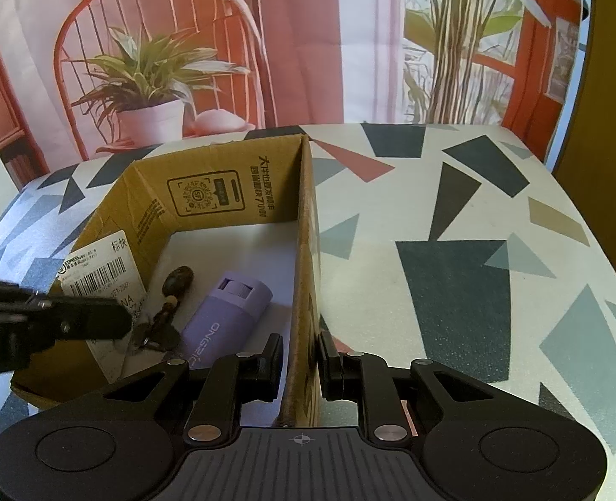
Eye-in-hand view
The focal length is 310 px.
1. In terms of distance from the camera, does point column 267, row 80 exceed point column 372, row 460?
yep
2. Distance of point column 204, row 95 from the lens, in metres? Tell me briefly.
Maybe 0.495 m.
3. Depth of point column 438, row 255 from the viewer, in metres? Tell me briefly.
Roughly 0.285 m.
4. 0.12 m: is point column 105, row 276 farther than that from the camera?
yep
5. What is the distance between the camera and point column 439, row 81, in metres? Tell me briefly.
Roughly 0.521 m from the viewpoint.
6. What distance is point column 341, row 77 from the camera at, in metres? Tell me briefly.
Maybe 0.521 m.
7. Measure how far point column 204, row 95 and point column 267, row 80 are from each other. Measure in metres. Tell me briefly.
Estimated: 0.113 m.
